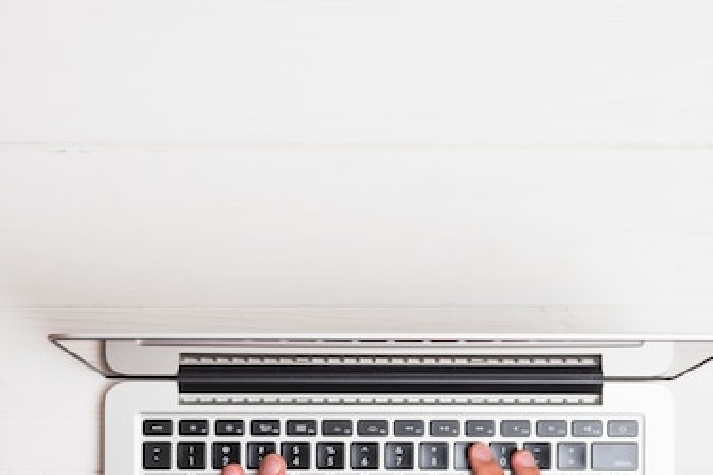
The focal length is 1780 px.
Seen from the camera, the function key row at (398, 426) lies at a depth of 975 millimeters.
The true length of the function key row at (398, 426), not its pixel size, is 272 millimeters.
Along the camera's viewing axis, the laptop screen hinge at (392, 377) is 975 millimeters out.
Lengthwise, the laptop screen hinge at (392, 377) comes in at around 232 millimeters.
